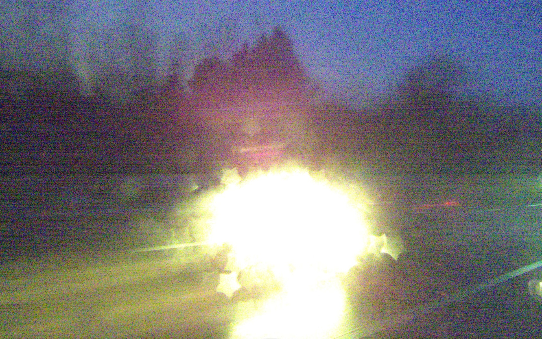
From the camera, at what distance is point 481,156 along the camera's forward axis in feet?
93.8

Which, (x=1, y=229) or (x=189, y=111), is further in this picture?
(x=189, y=111)

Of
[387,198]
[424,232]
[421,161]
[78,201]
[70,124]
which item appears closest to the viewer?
[387,198]

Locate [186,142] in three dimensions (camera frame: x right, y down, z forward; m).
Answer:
(-4.70, -1.52, 15.05)

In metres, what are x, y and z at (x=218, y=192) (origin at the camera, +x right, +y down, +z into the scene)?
(-2.66, 1.00, 13.62)

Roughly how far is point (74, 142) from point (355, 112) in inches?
750

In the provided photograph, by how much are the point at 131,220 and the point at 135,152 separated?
5850 millimetres

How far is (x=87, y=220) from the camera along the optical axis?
824 cm

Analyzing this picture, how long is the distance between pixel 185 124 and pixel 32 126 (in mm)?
7330

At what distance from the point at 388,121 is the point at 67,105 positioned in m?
21.3

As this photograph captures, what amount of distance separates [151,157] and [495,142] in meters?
36.0

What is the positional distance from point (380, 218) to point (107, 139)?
42.5 feet

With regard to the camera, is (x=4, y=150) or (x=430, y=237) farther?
(x=4, y=150)

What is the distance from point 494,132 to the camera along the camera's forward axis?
104 ft

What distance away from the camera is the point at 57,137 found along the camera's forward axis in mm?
12632

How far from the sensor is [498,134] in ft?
104

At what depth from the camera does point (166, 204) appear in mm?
11538

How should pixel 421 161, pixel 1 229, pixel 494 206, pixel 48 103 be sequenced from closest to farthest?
pixel 1 229
pixel 494 206
pixel 48 103
pixel 421 161

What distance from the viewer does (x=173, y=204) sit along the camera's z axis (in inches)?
456

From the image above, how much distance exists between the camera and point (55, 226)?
7.45 m

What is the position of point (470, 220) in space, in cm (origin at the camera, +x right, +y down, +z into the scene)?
(447, 107, 629)

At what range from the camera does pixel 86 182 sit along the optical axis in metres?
11.7
